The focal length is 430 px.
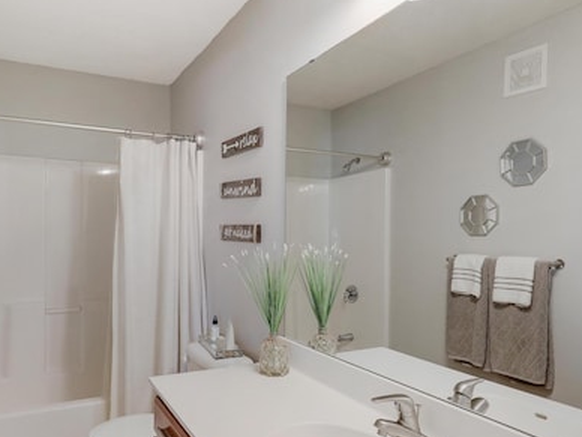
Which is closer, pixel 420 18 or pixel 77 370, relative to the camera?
pixel 420 18

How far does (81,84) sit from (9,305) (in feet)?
5.31

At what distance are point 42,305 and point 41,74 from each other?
5.24ft

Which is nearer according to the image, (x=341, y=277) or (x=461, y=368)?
(x=461, y=368)

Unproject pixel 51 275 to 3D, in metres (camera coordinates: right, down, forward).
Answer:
(-1.72, 0.41, 2.88)

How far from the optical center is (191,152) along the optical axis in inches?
101

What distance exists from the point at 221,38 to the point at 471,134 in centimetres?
172

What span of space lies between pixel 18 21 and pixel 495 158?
2449 millimetres

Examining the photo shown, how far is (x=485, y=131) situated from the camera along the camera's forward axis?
1.13m

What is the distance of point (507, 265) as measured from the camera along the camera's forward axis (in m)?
1.06

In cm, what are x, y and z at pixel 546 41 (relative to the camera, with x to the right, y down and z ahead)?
(53, -37, 101)

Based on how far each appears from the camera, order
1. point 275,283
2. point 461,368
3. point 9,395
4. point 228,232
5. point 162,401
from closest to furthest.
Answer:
point 461,368
point 162,401
point 275,283
point 228,232
point 9,395

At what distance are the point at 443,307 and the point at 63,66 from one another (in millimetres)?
2852

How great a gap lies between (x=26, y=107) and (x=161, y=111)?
927 mm

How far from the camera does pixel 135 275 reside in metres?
2.39

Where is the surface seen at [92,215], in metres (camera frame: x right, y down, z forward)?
(-1.47, -0.02, 3.02)

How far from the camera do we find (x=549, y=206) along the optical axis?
98cm

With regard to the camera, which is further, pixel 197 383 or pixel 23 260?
pixel 23 260

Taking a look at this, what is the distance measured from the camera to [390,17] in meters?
1.37

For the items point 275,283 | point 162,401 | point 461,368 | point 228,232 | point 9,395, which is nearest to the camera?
point 461,368

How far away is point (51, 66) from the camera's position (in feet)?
9.33

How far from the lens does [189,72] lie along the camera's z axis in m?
2.88

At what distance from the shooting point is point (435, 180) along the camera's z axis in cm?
125
